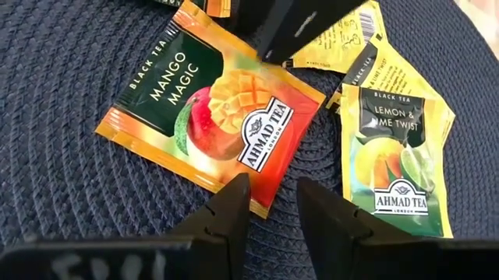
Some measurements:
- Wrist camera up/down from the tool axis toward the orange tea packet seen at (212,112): Up.
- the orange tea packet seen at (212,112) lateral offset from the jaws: Left 1 inch.
